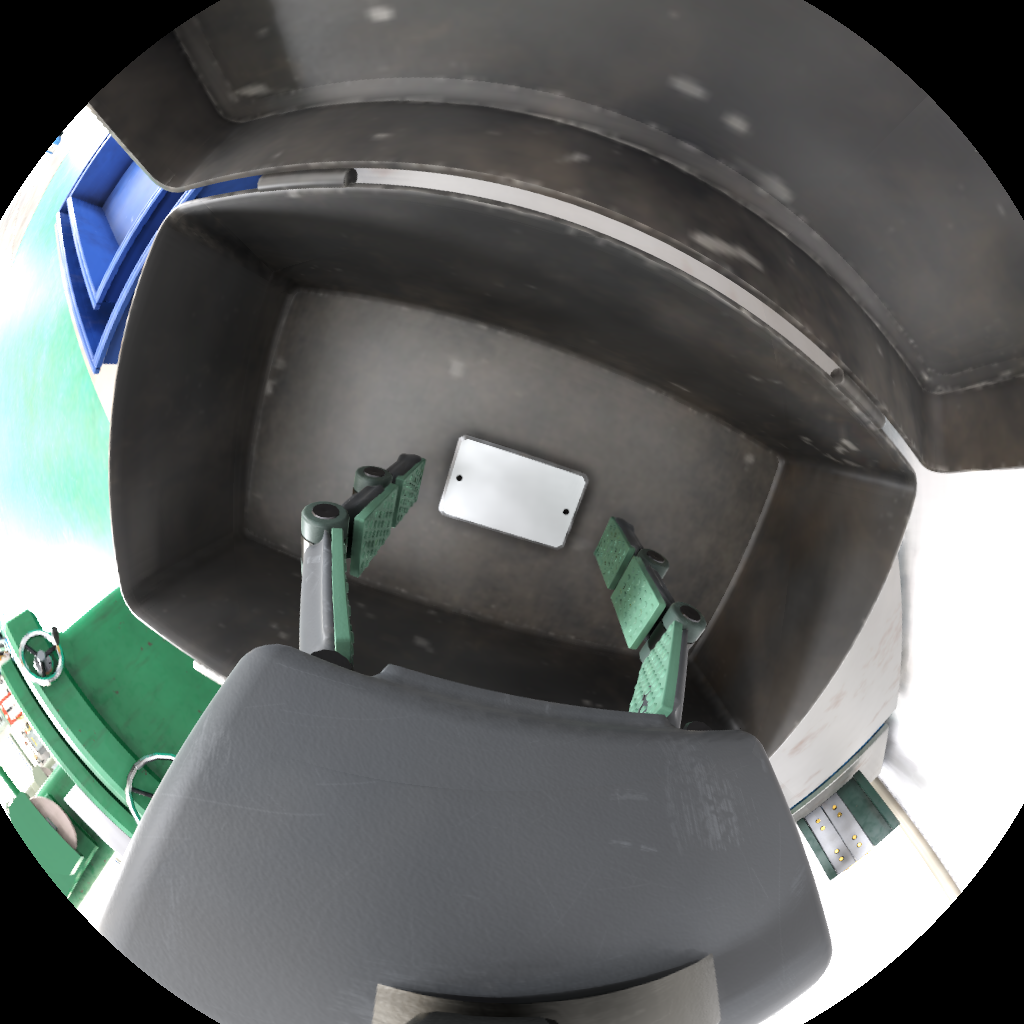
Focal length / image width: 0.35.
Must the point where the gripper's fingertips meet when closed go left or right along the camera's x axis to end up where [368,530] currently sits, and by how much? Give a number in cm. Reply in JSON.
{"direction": "left", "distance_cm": 4.9}

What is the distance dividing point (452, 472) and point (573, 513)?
0.248ft

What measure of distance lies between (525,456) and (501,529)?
0.05 m

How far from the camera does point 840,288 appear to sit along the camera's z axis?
0.08m

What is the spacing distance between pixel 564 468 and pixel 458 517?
0.07 meters

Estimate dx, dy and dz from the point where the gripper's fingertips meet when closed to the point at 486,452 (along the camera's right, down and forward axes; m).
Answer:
(-0.015, -0.038, 0.030)

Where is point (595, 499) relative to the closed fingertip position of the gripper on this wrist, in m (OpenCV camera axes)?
(0.052, -0.012, 0.051)

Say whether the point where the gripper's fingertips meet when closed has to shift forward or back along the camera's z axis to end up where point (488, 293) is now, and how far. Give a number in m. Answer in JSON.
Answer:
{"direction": "back", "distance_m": 0.025}

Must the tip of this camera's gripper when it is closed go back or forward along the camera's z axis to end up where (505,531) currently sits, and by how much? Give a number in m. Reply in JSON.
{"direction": "forward", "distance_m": 0.042}

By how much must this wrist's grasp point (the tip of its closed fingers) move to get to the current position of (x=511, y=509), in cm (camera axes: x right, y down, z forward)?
(-0.1, -0.5, 3.9)

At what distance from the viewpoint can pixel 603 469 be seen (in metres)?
0.22

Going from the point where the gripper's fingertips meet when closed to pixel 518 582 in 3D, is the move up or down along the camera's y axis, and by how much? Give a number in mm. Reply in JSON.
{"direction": "down", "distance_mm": 43}

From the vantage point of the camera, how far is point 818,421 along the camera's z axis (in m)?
0.12

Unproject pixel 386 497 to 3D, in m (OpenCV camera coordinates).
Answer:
(-0.046, -0.005, 0.125)

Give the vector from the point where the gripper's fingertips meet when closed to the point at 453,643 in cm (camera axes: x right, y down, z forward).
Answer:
(-3.7, 7.8, 3.8)

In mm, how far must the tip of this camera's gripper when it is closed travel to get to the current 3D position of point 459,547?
69

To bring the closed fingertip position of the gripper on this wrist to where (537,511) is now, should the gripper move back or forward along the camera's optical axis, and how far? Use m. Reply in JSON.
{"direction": "forward", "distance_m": 0.039}

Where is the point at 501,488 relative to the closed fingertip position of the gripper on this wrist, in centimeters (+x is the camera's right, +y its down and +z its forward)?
(-0.7, -1.8, 3.5)

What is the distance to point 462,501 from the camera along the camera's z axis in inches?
8.15

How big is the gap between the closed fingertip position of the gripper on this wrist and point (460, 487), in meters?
0.05
